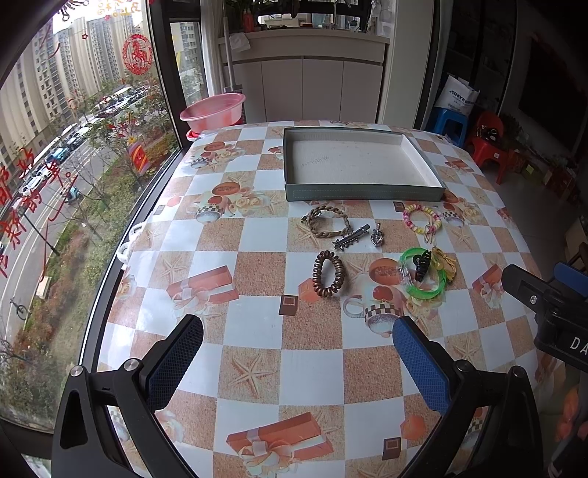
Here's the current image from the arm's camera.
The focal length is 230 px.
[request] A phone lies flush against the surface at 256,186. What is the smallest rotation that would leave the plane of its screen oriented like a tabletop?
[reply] 0 deg
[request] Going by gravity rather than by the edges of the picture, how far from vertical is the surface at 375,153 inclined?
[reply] 89 deg
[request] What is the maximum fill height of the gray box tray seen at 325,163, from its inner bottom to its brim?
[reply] 1 inch
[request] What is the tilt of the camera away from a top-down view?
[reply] 39 deg
